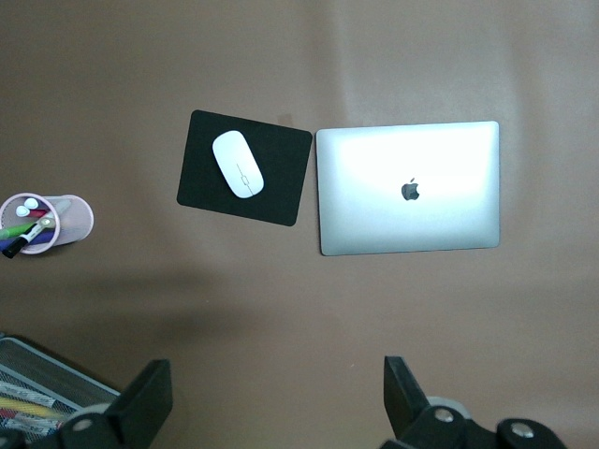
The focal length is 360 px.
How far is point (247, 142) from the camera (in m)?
0.608
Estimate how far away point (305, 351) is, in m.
0.641
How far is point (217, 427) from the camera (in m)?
0.657
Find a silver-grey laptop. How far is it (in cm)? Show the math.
Location: (408, 187)
Endpoints: (318, 192), (499, 184)
Size in pixels = sqrt((499 - 318)^2 + (192 - 184)^2) = 181 px
True size ≈ 30.3 cm
Depth = focal length * true size / size in pixels = 360 * 30.3 / 181 = 60.3 cm
